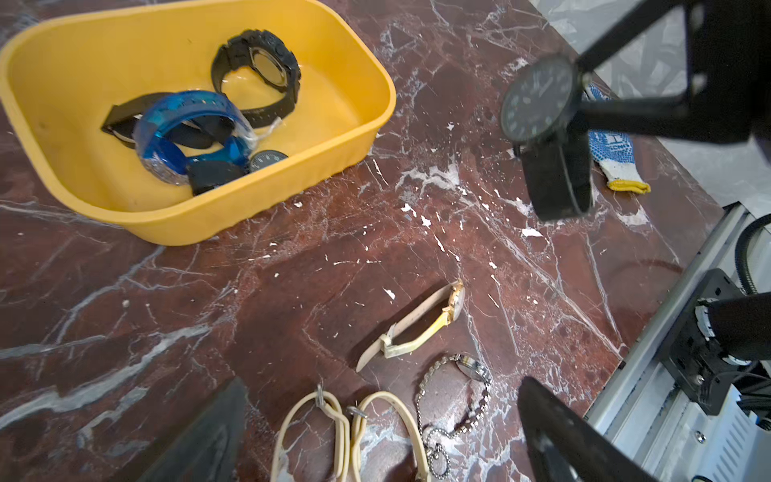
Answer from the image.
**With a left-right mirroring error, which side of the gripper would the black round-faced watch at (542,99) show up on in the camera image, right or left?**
left

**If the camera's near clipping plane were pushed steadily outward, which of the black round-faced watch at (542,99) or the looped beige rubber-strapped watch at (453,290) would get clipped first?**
the black round-faced watch

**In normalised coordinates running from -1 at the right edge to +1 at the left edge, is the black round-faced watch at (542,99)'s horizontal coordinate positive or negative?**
negative

